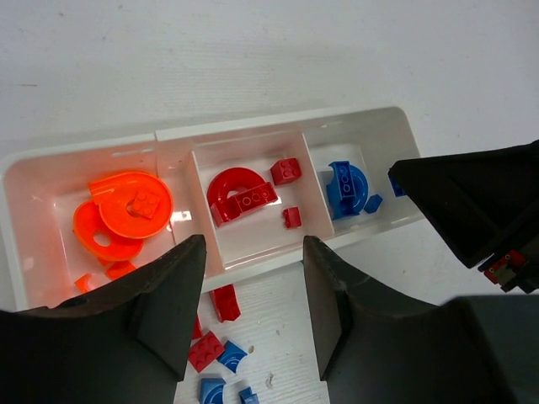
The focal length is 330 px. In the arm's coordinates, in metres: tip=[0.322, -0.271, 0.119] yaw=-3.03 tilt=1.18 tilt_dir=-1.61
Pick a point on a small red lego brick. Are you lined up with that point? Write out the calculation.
Small red lego brick: pixel (285, 170)
Spot straight below the gripper: (226, 258)
Offset right in the image ≈ 0.048 m
Offset up in the image ≈ 0.073 m
Image right, in the arm's axes = (cos(yaw), sin(yaw)) = (cos(-3.03), sin(-3.03)) = (-0.994, -0.111)
Image up, in the arm's axes = (-sin(yaw), cos(yaw)) = (0.111, -0.994)
Move = offset right · image right + offset up · image up = 0.048 · (-0.994, -0.111) + 0.073 · (0.111, -0.994) = (-0.040, -0.078) m
Target = tip + move = (0.322, -0.271) + (-0.040, -0.078) = (0.282, -0.349) m
Length of the move = √((-0.040)² + (-0.078)²) = 0.088 m
Lined up (within 0.02 m)? 0.088 ≥ 0.02, so no
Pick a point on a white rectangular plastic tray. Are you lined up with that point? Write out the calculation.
White rectangular plastic tray: pixel (45, 180)
Spot straight below the gripper: (226, 258)
Offset right in the image ≈ -0.112 m
Offset up in the image ≈ 0.045 m
Image right, in the arm's axes = (cos(yaw), sin(yaw)) = (cos(-3.03), sin(-3.03)) = (-0.994, -0.111)
Image up, in the arm's axes = (-sin(yaw), cos(yaw)) = (0.111, -0.994)
Move = offset right · image right + offset up · image up = -0.112 · (-0.994, -0.111) + 0.045 · (0.111, -0.994) = (0.116, -0.032) m
Target = tip + move = (0.322, -0.271) + (0.116, -0.032) = (0.438, -0.303) m
Length of the move = √(0.116² + (-0.032)²) = 0.120 m
Lined up (within 0.02 m)? 0.120 ≥ 0.02, so no
